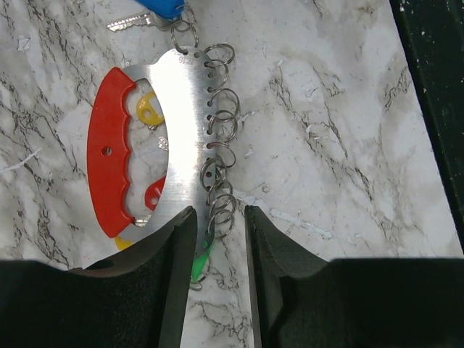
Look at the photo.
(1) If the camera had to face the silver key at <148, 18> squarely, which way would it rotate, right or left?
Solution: left
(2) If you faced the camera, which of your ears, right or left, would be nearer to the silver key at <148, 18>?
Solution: right
